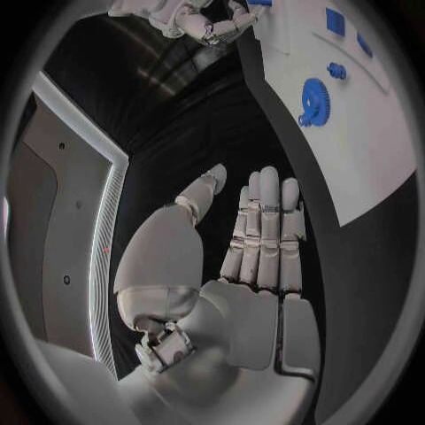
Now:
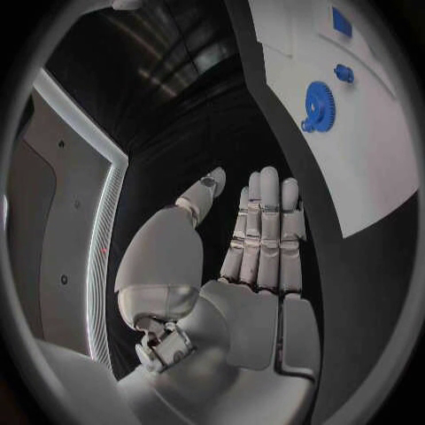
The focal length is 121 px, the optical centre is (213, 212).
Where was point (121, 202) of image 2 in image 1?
[122, 201]
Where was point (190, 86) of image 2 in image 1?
[189, 84]
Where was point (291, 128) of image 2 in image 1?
[290, 123]
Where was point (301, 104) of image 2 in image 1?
[298, 99]
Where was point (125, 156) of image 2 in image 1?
[125, 155]
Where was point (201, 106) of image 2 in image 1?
[200, 104]
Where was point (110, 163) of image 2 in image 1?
[110, 163]
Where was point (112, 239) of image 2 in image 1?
[113, 238]
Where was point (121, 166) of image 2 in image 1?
[122, 166]
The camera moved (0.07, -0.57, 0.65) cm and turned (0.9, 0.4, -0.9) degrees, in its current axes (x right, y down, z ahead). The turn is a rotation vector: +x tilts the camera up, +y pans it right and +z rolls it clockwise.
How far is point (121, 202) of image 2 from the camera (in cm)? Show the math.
Match in image 1: (122, 201)
Lens distortion: too large to triangulate
Depth by eye ~ 119.4 cm
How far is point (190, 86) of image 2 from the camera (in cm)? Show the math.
Match in image 1: (189, 84)
Lens distortion: too large to triangulate
Depth by eye ~ 99.2 cm
